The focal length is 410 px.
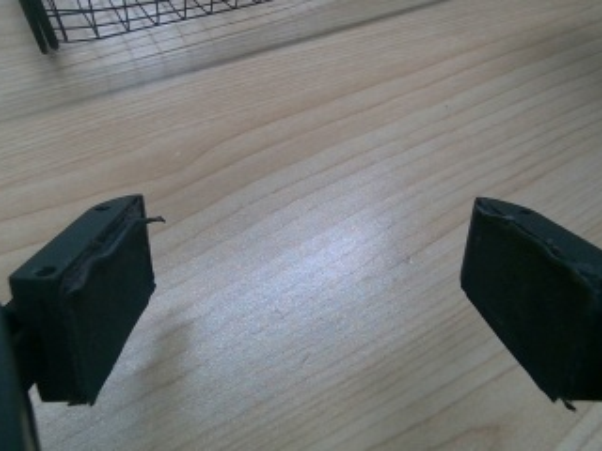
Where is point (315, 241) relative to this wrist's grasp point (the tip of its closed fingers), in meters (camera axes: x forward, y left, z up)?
(0.034, 0.000, -0.004)

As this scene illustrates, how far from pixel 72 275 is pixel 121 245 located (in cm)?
1.6

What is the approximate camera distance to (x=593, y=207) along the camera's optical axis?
0.565ft

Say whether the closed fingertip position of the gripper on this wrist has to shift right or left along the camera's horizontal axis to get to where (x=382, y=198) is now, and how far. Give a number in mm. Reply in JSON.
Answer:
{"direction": "right", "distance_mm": 27}

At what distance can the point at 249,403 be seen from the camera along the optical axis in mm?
117

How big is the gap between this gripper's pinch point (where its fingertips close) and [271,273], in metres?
0.033

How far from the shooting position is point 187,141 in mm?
160

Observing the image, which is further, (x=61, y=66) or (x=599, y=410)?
(x=61, y=66)

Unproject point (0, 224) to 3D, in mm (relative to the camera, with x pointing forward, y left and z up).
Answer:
(132, 101, 0)

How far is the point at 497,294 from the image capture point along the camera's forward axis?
0.302ft

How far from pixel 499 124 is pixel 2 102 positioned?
0.212 metres

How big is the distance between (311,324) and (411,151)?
0.287 feet

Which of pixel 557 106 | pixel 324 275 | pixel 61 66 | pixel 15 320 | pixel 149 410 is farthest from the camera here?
pixel 557 106

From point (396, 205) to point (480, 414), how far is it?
0.247 ft

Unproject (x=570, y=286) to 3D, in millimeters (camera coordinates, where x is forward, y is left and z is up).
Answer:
(72, -46, -10)

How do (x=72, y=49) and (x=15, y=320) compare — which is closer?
(x=15, y=320)

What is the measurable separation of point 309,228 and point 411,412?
0.067 meters

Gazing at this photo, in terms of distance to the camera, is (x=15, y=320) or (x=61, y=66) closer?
(x=15, y=320)

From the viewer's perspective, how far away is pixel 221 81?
0.179 m

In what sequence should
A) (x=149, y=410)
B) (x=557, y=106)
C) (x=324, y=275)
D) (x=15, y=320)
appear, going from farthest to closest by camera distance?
(x=557, y=106) > (x=324, y=275) > (x=149, y=410) > (x=15, y=320)

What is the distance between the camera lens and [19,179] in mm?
141

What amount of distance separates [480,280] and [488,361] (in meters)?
0.050

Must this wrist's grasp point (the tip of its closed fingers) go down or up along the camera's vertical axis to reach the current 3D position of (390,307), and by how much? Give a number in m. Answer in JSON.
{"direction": "down", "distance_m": 0.025}

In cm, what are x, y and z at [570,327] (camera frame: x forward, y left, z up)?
(7.2, -4.7, -1.8)

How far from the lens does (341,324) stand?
13.3 centimetres

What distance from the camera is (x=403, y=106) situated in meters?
0.187

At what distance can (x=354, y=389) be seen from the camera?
12.3cm
